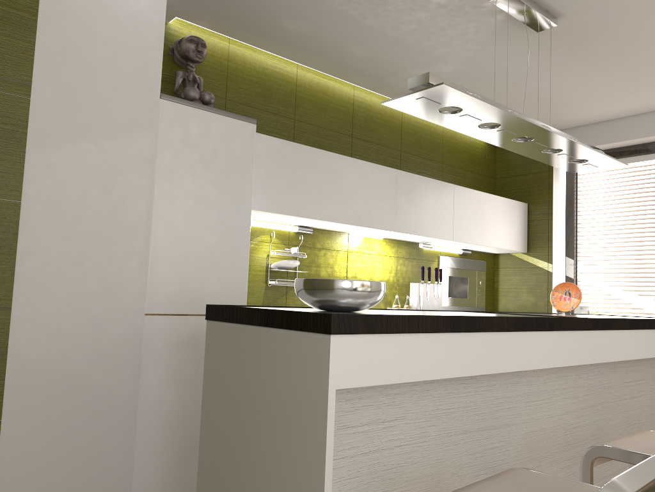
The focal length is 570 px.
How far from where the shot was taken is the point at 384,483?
1.87 metres

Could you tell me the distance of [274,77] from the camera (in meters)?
3.64

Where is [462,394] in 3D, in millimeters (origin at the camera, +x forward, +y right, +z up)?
(2167, 517, -568)

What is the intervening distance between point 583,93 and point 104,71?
3.16 m

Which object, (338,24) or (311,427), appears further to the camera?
(338,24)

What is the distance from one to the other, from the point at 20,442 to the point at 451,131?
12.8 feet

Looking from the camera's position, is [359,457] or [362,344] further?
[359,457]

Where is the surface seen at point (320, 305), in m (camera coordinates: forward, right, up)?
(1.85, -0.02, -0.19)

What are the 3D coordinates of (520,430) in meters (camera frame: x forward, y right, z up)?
(2.42, 0.83, -0.79)

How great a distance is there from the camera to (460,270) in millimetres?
4834

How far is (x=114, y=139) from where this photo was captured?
248 centimetres

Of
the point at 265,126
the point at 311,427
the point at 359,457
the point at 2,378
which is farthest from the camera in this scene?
the point at 265,126

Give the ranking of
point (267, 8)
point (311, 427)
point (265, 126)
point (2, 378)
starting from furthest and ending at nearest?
point (265, 126), point (267, 8), point (2, 378), point (311, 427)

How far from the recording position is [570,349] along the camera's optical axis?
232 cm

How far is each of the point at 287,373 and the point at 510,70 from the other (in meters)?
2.83

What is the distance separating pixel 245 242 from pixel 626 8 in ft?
7.34

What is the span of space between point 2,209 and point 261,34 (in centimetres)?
177

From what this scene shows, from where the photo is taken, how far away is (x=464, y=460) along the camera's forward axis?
216 centimetres

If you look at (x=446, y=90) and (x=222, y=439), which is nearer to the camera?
(x=222, y=439)

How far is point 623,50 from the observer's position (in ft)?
10.8

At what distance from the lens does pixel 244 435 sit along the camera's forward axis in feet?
5.67

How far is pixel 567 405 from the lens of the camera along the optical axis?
2699mm

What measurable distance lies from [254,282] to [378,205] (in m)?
0.96
